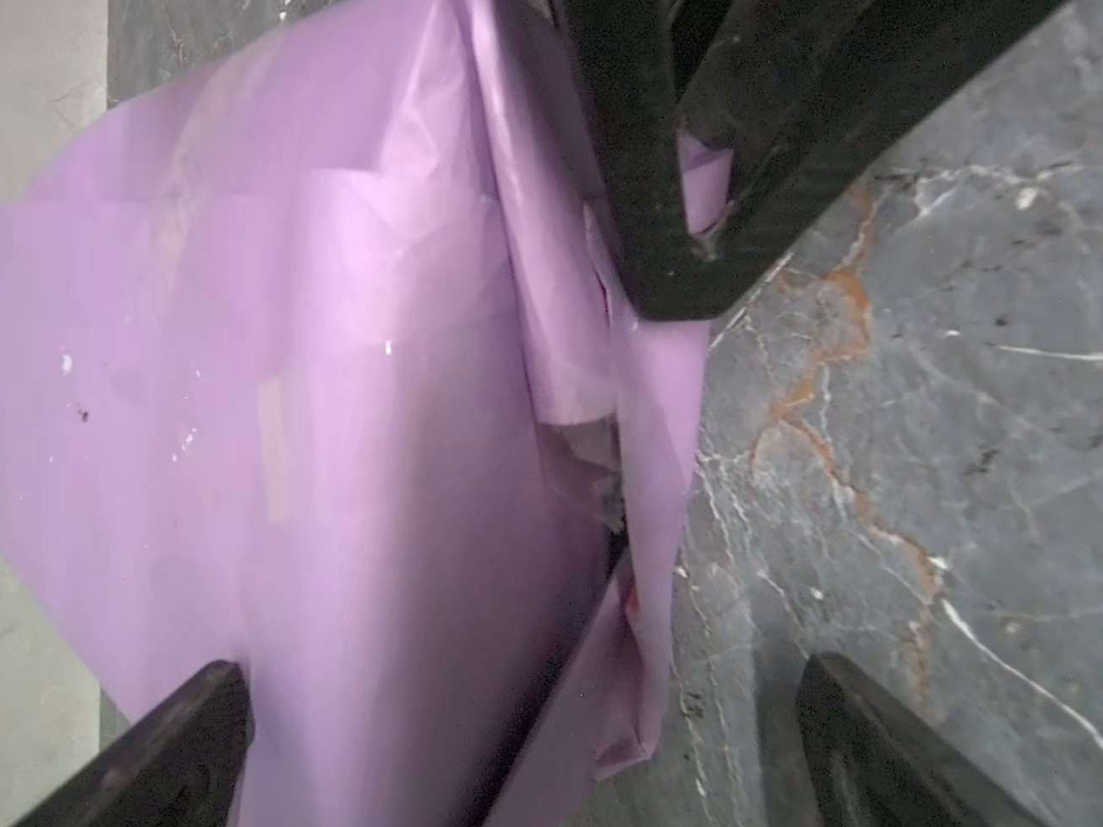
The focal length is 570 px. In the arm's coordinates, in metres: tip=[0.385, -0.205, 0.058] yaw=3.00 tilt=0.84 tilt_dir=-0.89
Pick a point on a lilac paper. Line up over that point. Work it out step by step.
Lilac paper: pixel (299, 322)
Going straight down, the gripper lands at: (654, 623)
Error right in the picture ≈ -0.012 m
Error up in the picture ≈ 0.057 m
Picture right, in the arm's axes = (cos(yaw), sin(yaw)) = (cos(3.00), sin(3.00)) = (-0.990, 0.141)
Picture up, in the arm's axes = (-sin(yaw), cos(yaw)) = (-0.141, -0.990)
Move = error right × picture right + error up × picture up = -0.012 × (-0.990, 0.141) + 0.057 × (-0.141, -0.990) = (0.004, -0.058) m
Target = tip + move = (0.385, -0.205) + (0.004, -0.058) = (0.389, -0.263) m
Distance to move = √(0.004² + (-0.058)²) = 0.058 m
Lined up before the move (within 0.02 m)? 0.058 ≥ 0.02, so no
